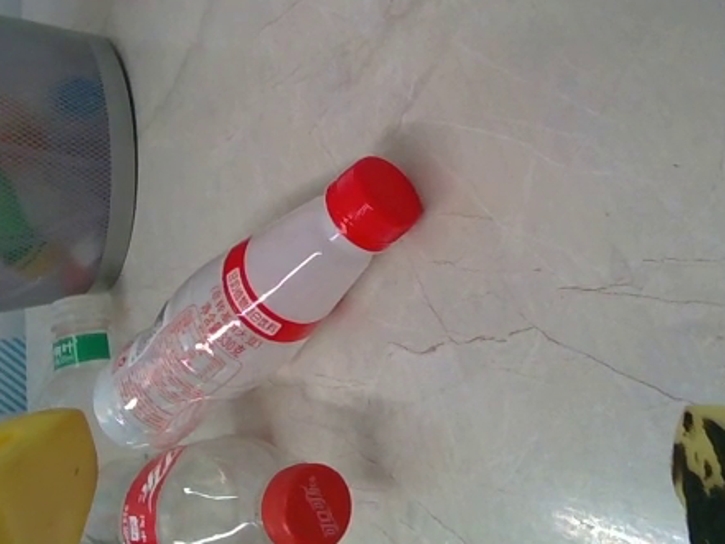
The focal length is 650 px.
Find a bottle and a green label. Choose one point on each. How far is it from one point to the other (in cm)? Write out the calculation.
Bottle: at (245, 311), depth: about 24.7 cm
Green label: at (74, 350), depth: about 43.9 cm
Gap in the image plane: about 16.7 cm
Depth gap = 43.9 - 24.7 = 19.2 cm
Straight-line distance = sqrt(gap in the image plane^2 + depth gap^2) = sqrt(16.7^2 + 19.2^2) = 25.4 cm
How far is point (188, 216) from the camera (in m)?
0.387
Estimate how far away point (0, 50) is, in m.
0.420
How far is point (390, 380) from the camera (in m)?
0.246
